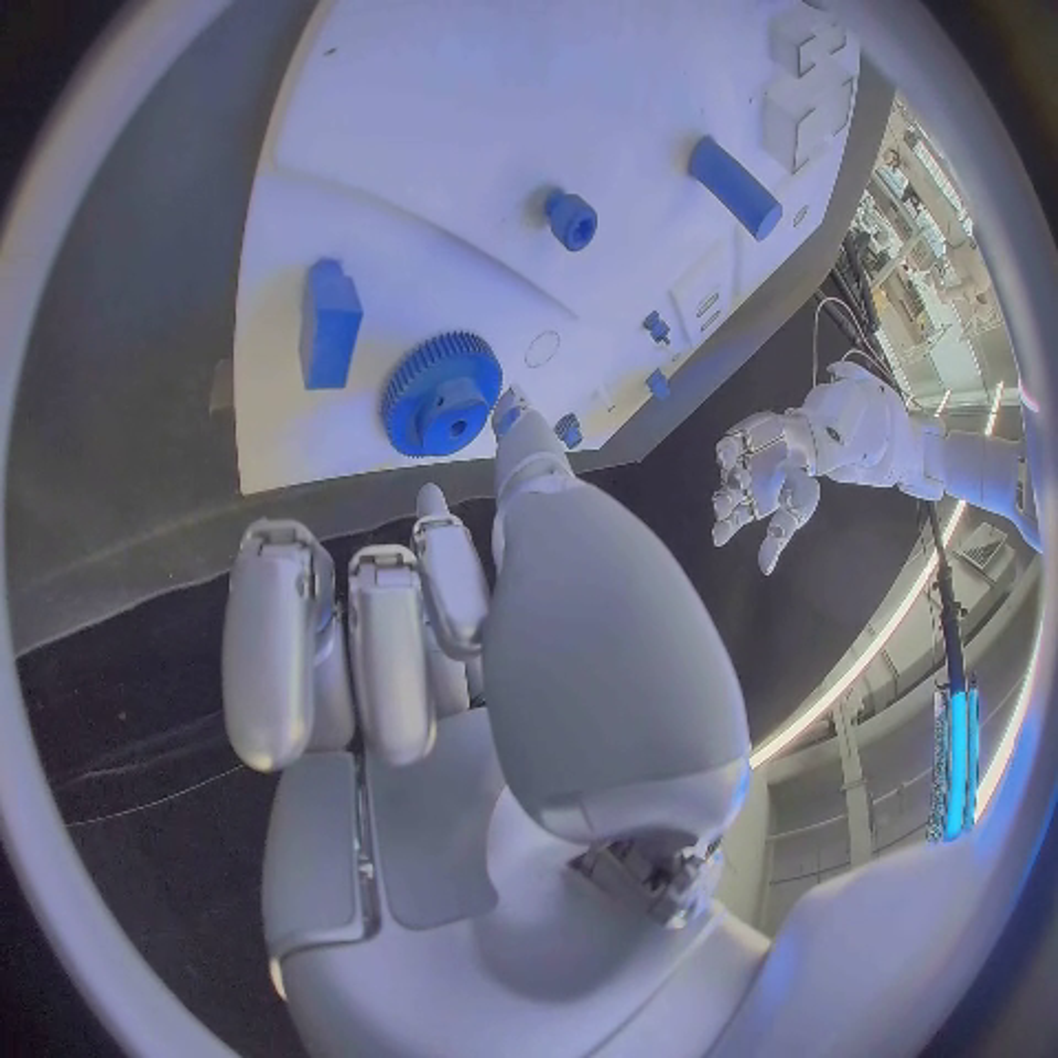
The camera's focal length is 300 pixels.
- If a torch held at the camera lights two identical objects, which ends up lit more strongly, the blue block at pixel (331, 314) or the blue gear?
- the blue block
- Would the blue block at pixel (331, 314) be on the right or left hand side of a person looking over the camera's shoulder?
- left
